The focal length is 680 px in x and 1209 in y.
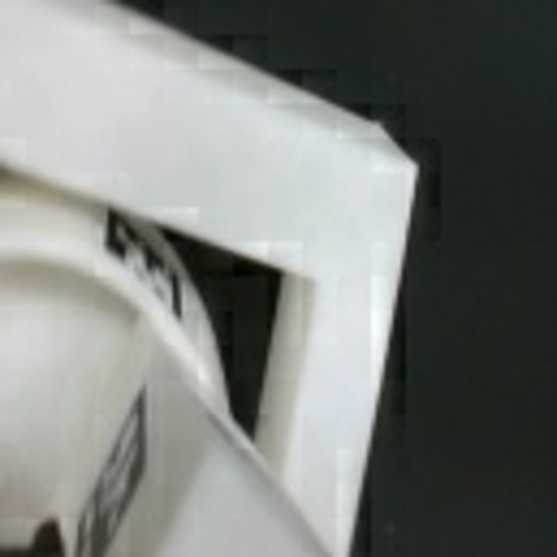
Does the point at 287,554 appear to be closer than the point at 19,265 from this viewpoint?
Yes

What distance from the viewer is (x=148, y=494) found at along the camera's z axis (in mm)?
104

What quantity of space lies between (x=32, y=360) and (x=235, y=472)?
0.095 m

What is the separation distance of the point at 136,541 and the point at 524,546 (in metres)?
0.155

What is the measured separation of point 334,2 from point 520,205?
0.216 ft

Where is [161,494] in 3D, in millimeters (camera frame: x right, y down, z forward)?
(-17, 17, 99)

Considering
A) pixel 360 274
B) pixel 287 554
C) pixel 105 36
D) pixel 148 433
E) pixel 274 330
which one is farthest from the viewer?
pixel 274 330

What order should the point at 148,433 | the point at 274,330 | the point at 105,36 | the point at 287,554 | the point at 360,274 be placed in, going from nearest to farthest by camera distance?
the point at 287,554, the point at 148,433, the point at 105,36, the point at 360,274, the point at 274,330

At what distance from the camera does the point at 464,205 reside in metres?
0.192

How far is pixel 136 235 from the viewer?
15.6cm

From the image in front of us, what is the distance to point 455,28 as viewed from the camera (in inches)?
7.18

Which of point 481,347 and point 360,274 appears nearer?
point 360,274

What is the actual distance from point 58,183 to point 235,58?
1.98 inches

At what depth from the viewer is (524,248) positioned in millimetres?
198

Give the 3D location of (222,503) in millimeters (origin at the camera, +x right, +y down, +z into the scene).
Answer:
(-7, 17, 90)

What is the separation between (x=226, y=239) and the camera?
151 millimetres

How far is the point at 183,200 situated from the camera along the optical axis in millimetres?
147

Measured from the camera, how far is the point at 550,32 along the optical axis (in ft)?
0.616

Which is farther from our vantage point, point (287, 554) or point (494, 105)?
point (494, 105)

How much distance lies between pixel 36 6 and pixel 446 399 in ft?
0.422

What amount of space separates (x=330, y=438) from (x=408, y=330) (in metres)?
0.042

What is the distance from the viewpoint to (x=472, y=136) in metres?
0.189

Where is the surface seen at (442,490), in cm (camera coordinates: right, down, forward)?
(5.0, 3.6, 20.7)
